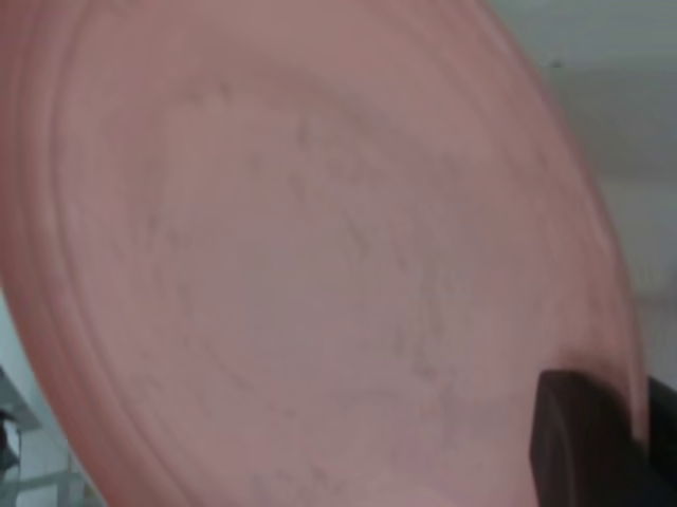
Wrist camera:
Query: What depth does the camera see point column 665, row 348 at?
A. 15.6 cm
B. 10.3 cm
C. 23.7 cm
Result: A
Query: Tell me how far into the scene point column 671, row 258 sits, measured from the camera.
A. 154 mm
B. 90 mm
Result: A
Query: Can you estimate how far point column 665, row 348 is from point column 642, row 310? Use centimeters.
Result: 1.0 cm
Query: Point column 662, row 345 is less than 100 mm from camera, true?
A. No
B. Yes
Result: A
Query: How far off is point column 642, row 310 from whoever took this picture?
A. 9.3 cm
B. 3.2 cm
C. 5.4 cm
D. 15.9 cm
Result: D
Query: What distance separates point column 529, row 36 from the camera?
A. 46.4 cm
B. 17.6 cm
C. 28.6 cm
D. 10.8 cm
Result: B
